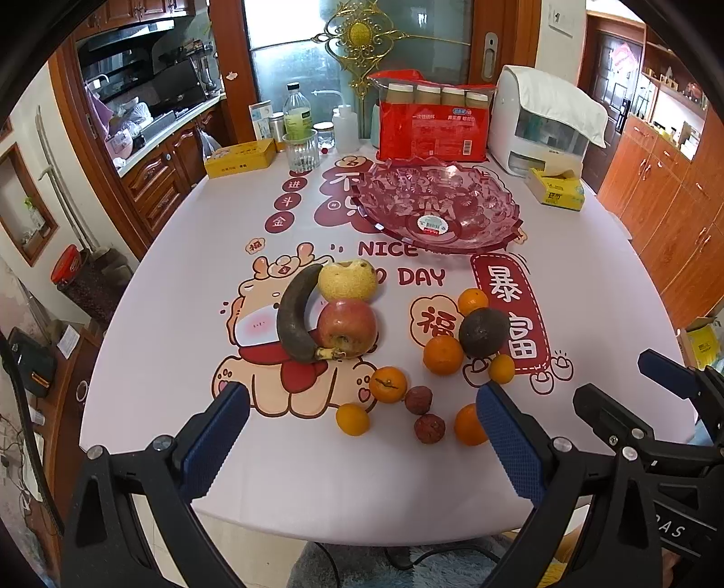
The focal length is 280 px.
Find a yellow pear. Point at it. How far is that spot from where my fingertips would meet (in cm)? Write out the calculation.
Where the fingertips would meet: at (359, 379), depth ≈ 13.1 cm
Yellow pear: at (348, 280), depth ≈ 32.1 cm
Ahead = object depth - fingertip depth = 32.1 - 13.1 = 19.0 cm
Right of the fingertips ≈ -1.4 cm
Down from the fingertips ≈ -6.5 cm
Total distance = √(ahead² + right² + down²) = √(19.0² + (-1.4)² + (-6.5)²) = 20.1 cm
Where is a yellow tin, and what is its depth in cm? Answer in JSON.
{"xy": [240, 158], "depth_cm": 58.7}
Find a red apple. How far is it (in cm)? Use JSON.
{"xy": [348, 328], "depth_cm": 28.5}
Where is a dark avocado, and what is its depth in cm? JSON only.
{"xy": [483, 332], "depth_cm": 28.6}
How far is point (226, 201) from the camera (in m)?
0.54
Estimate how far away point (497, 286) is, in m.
0.38
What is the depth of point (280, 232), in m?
0.46
